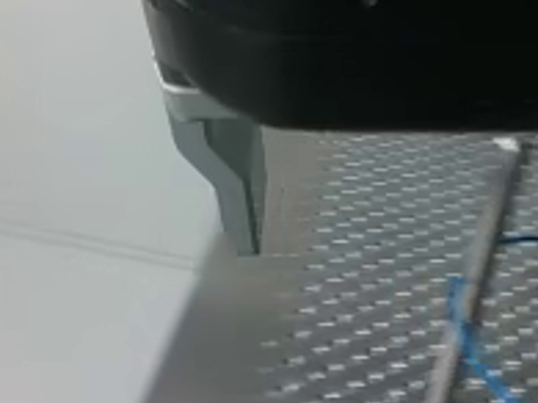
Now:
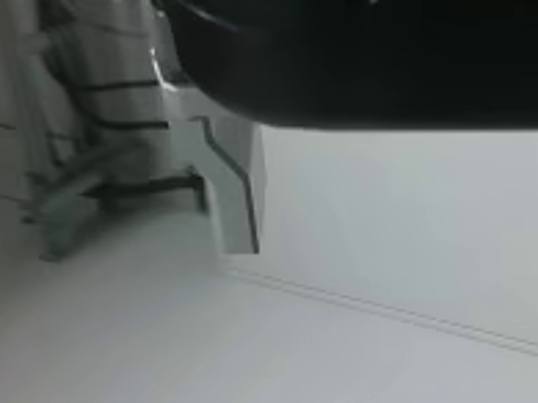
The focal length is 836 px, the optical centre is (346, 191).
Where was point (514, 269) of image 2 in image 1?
[119, 171]
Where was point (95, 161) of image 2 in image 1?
out of view
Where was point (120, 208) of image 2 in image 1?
out of view
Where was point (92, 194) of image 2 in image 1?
out of view
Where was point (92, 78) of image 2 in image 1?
out of view
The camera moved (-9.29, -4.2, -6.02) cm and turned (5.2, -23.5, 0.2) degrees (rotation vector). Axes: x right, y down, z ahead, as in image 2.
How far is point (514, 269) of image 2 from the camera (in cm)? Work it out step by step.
Match in image 1: (119, 171)
Lens distortion: small
With the camera's turn undone = (119, 171) rotated by (-5.2, 23.5, -0.2) degrees = (468, 248)
Shift in x = 468 − 514 = -46 px
Pixels from centre = 468 − 346 = 122 px
Depth = (focal length × move right − pixels from centre × move ahead) / shift = (836 × (-9.29) − 122 × (-6.02)) / (-46) = (-7766.44 − (-734.44)) / (-46) = -7032 / (-46) = 152.9 cm
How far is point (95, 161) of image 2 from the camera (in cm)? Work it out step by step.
Match in image 1: out of view, so can't triangulate
Estimated depth ≈ 204.2 cm
